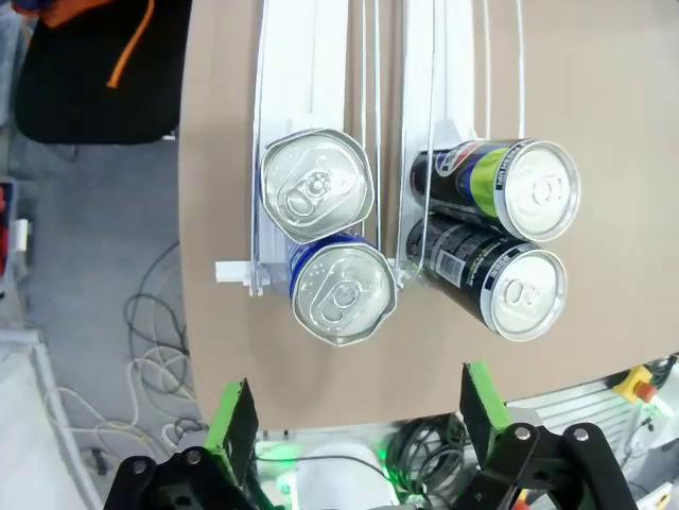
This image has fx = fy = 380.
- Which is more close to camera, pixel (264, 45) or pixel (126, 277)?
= pixel (264, 45)
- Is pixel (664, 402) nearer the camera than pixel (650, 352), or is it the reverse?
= pixel (650, 352)
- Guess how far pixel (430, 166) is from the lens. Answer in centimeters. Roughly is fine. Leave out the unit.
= 26
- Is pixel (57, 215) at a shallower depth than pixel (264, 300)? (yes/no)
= No
